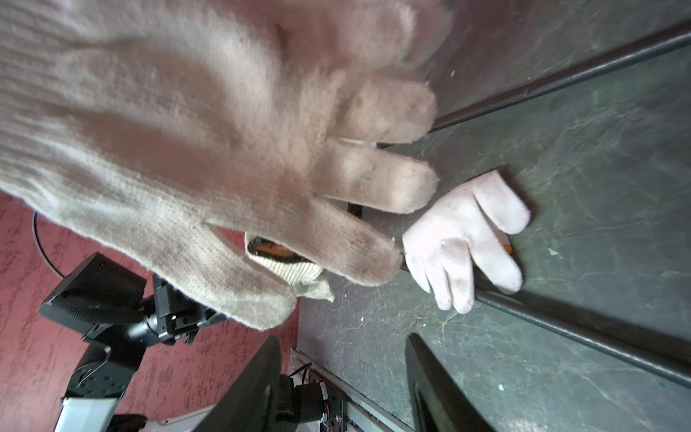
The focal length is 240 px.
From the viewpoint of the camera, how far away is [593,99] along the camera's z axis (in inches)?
7.67

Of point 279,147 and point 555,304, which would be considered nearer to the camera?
point 279,147

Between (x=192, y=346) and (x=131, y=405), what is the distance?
161 mm

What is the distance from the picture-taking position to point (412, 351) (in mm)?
90

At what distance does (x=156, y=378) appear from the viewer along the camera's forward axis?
2.141ft

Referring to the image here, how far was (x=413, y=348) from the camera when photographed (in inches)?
3.52

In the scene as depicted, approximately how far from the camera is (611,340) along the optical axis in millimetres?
167

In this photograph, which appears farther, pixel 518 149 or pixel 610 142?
pixel 518 149

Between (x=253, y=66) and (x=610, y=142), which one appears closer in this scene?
(x=253, y=66)

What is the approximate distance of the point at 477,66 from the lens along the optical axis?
299 mm

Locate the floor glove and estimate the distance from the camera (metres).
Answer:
[467,239], 0.255 metres

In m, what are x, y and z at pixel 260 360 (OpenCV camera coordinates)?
(-0.029, 0.049, 0.086)

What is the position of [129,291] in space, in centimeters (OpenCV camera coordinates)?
(-24.3, 8.5, 27.7)

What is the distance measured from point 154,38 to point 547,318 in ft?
0.95

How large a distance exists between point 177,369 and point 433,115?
890 millimetres

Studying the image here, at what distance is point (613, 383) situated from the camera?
0.17m

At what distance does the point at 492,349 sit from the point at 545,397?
0.154 feet

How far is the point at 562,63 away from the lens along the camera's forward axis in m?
0.22
